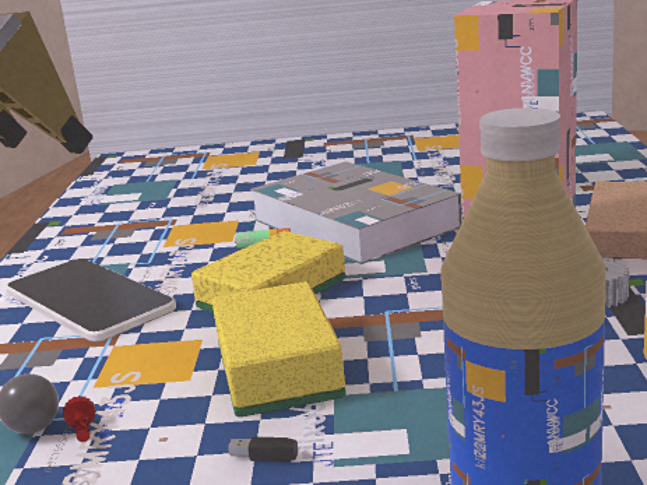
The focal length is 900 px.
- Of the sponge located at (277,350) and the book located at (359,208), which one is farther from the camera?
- the book
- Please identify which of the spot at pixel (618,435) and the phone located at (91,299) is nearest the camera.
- the spot at pixel (618,435)
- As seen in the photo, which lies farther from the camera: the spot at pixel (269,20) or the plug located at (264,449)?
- the spot at pixel (269,20)
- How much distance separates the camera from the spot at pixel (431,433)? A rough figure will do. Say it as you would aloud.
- five hundred thirteen millimetres
